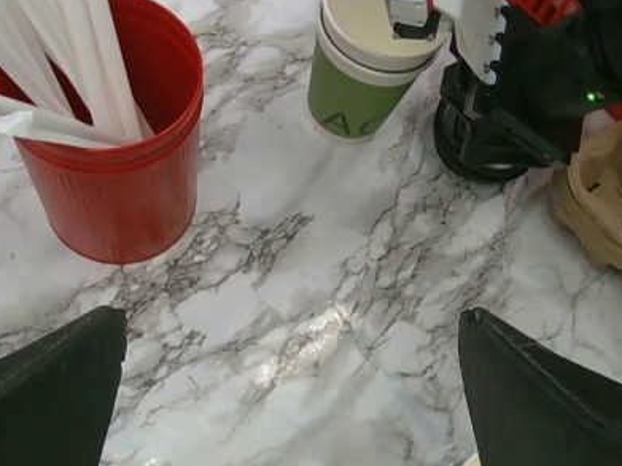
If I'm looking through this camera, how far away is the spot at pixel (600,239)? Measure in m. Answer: Around 0.458 m.
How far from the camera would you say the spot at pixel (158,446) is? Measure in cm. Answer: Maybe 39.3 cm.
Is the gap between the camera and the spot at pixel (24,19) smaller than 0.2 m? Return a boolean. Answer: False
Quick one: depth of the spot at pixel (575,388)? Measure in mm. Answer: I'd estimate 93 mm.
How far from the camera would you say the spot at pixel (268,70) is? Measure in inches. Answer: The depth is 20.7 in.
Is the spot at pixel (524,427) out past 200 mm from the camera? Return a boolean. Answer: False
